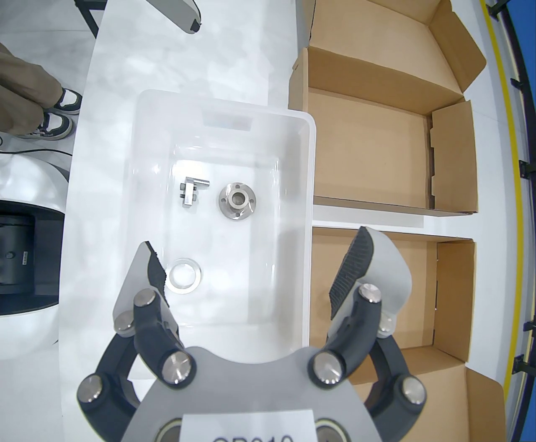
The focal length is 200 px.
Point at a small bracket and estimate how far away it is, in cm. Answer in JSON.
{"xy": [193, 188], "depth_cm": 28.8}
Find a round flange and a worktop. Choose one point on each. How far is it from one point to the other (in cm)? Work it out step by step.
Round flange: pixel (237, 201), depth ≈ 30.4 cm
Worktop: pixel (235, 62), depth ≈ 32.2 cm
Gap in the image plane ≈ 23.7 cm
Depth gap = 32.2 - 30.4 = 1.8 cm
Total distance = sqrt(gap in the image plane^2 + depth gap^2) = sqrt(23.7^2 + 1.8^2) = 23.8 cm
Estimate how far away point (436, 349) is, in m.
0.340
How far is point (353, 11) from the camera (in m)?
0.326
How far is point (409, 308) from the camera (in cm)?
35.2
